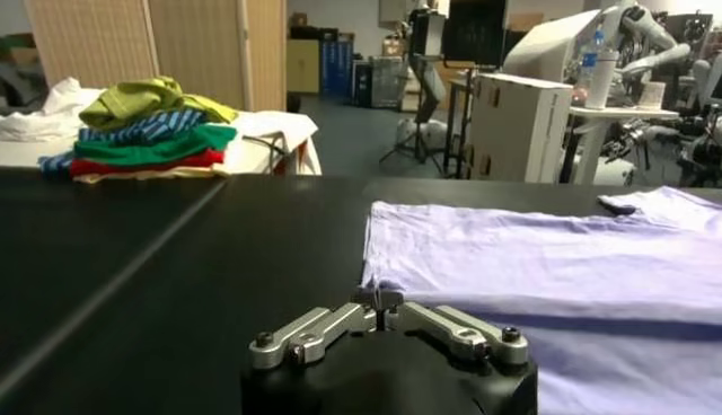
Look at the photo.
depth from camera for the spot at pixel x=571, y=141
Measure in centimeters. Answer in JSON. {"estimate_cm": 219}
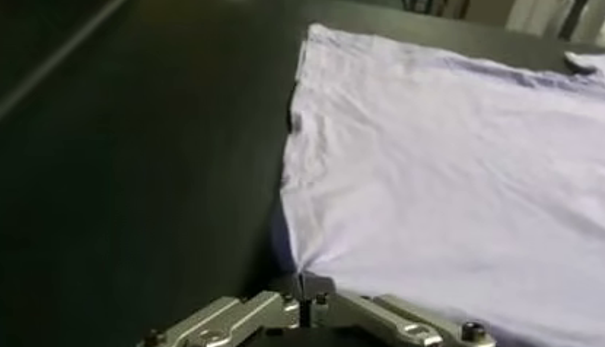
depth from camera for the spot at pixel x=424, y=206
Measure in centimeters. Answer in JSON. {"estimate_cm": 34}
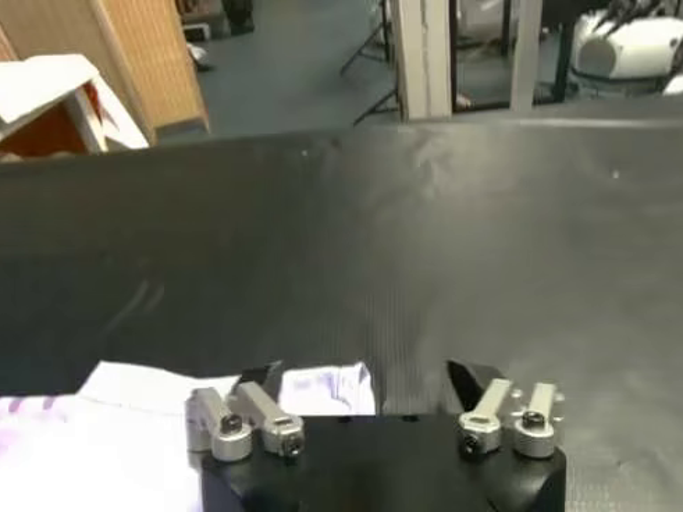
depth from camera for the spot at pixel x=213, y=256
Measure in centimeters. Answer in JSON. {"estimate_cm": 36}
